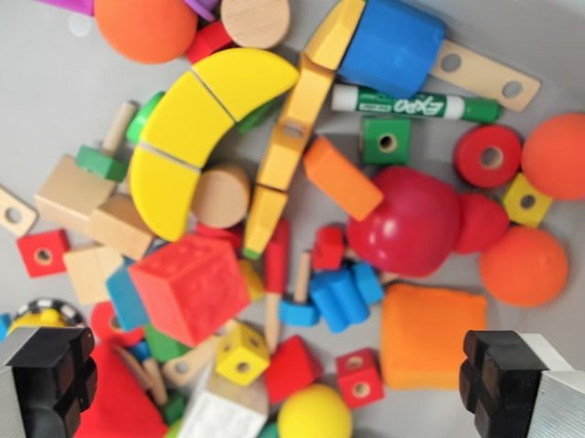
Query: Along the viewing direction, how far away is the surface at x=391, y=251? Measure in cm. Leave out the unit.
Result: 30.8
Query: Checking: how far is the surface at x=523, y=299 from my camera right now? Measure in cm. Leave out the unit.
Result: 33.9
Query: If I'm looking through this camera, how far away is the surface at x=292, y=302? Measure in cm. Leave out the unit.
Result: 38.0
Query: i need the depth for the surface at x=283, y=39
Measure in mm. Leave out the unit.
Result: 332
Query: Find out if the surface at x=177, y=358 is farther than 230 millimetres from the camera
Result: Yes
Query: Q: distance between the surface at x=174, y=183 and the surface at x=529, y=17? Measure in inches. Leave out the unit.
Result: 8.9
